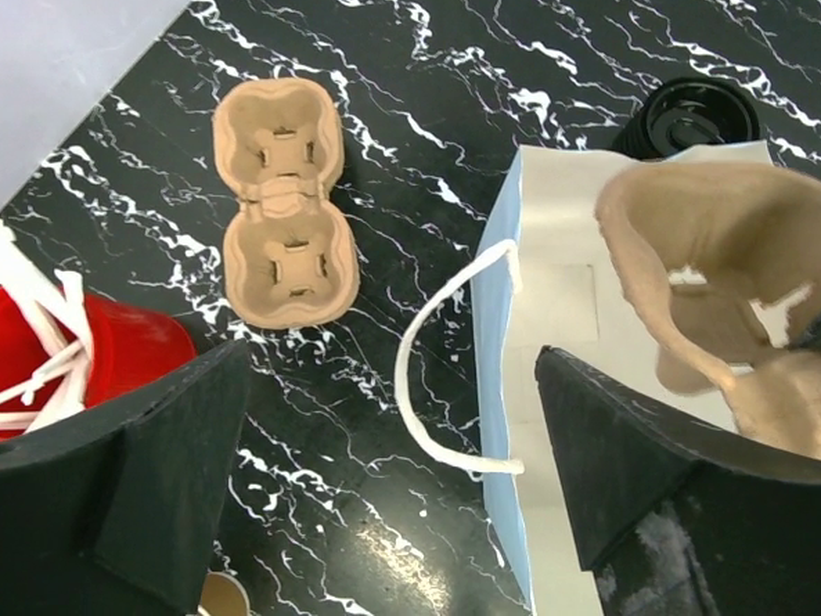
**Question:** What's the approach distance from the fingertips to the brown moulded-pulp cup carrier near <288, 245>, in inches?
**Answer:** 10.3 in ahead.

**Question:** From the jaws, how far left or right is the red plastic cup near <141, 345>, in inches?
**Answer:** Approximately 7.8 in left.

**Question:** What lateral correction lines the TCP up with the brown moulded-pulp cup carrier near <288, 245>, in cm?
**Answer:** 10.3 cm left, approximately.

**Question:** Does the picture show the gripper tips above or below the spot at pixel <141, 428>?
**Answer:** The gripper tips appear above the spot at pixel <141, 428> in the picture.

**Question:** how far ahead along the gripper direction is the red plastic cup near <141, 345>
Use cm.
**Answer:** Approx. 15.0 cm.

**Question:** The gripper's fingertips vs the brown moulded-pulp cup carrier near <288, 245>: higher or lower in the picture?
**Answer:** The gripper's fingertips are lower in the picture.

